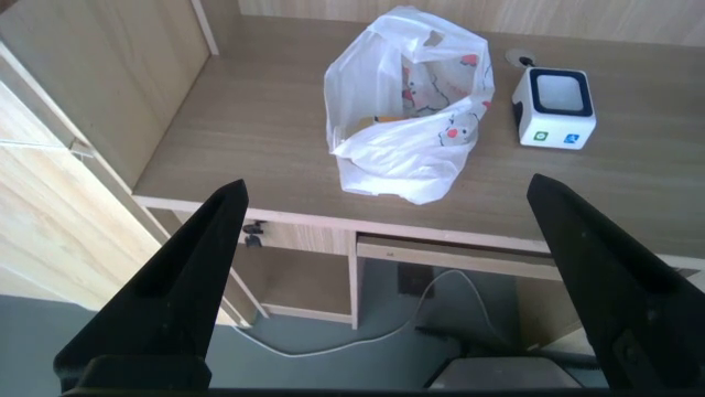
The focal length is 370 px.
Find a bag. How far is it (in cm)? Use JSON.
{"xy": [410, 76], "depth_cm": 61.4}
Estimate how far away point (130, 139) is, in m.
0.497
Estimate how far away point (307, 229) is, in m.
0.546
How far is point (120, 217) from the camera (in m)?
0.538
